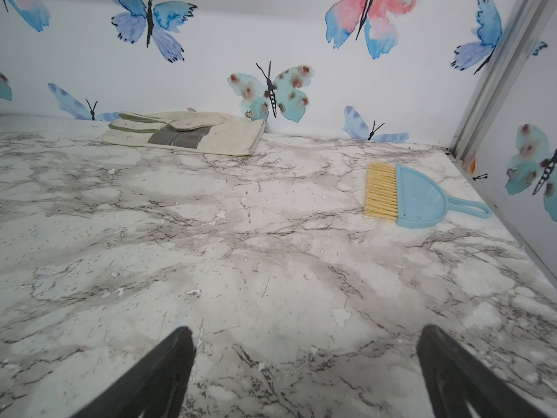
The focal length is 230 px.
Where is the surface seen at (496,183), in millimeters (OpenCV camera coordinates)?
(363, -40, 356)

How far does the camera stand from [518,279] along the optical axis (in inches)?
8.41

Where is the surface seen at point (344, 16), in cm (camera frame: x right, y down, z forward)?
(10.5, -28.3, 35.9)

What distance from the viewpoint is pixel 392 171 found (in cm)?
34.7

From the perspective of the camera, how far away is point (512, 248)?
241 millimetres

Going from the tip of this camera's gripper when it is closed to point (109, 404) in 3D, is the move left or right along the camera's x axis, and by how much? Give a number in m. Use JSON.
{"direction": "left", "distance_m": 0.054}

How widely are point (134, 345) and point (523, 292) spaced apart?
1.124 feet

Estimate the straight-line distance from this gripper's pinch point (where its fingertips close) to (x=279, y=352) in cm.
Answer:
9.5

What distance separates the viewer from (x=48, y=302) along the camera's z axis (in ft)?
0.692

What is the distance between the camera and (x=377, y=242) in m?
0.250

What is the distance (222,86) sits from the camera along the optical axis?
1.450 feet

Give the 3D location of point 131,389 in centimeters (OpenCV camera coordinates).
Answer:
(-4.1, 4.8, 7.1)

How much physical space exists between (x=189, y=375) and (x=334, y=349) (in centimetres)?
11.4

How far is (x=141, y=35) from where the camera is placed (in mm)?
416

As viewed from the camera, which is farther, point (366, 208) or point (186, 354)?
point (366, 208)

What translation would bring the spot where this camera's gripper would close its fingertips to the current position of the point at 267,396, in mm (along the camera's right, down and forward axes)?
(-16, 66, 62)

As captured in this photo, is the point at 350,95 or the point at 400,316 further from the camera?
the point at 350,95

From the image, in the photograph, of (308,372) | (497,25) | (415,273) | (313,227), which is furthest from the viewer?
(497,25)

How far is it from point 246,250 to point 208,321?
7.2cm

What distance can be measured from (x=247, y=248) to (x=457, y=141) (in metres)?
0.453

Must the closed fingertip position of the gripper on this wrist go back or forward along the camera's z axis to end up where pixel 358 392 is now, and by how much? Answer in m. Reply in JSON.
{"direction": "forward", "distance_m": 0.061}

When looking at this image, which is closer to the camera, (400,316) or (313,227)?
(400,316)

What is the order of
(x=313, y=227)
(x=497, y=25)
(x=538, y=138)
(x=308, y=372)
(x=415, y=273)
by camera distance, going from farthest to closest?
(x=497, y=25)
(x=538, y=138)
(x=313, y=227)
(x=415, y=273)
(x=308, y=372)

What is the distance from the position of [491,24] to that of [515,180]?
229 mm

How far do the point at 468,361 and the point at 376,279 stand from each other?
0.155 m

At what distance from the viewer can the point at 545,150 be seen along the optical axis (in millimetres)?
285

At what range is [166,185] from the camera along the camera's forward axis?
1.069 feet
